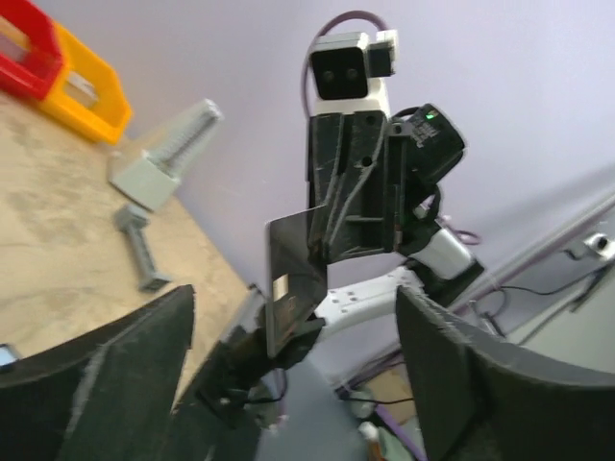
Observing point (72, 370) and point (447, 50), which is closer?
point (72, 370)

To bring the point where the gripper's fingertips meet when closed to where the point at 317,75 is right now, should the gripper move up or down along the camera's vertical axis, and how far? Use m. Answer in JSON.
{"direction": "up", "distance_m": 0.142}

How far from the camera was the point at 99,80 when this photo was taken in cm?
68.8

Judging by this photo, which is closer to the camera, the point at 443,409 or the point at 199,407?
the point at 443,409

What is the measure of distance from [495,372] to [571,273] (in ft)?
2.886

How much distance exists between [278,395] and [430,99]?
60.4 centimetres

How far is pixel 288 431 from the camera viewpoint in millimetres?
561

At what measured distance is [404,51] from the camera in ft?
2.325

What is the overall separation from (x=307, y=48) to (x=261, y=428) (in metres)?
0.665

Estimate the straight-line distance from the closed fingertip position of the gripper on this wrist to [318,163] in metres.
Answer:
0.129

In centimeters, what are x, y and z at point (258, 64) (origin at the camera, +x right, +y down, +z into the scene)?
(-11.0, -33.3, 73.4)

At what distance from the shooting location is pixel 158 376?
0.113 metres

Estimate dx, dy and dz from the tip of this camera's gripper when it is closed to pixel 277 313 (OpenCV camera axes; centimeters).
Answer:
(-0.7, 0.8, 0.3)

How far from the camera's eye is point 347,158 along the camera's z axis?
252 mm

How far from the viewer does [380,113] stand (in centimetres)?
25.7

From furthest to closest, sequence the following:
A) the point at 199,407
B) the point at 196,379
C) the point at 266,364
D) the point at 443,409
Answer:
the point at 266,364 → the point at 196,379 → the point at 199,407 → the point at 443,409

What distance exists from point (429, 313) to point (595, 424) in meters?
0.063

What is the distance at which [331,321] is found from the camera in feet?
1.693

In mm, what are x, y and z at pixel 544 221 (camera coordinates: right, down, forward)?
(473, -25, 761)

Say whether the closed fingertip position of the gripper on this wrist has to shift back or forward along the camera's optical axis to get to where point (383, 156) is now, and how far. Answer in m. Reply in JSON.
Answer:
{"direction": "forward", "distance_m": 0.115}

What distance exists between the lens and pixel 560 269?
784 millimetres

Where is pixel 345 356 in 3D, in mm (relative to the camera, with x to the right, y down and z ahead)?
(72, 277, 842)

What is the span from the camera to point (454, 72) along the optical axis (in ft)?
2.331

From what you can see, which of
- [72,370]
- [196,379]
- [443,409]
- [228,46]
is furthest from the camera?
[228,46]

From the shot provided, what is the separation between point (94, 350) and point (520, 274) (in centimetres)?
85.0

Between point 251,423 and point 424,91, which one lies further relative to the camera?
point 424,91

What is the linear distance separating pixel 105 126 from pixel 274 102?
30.9 cm
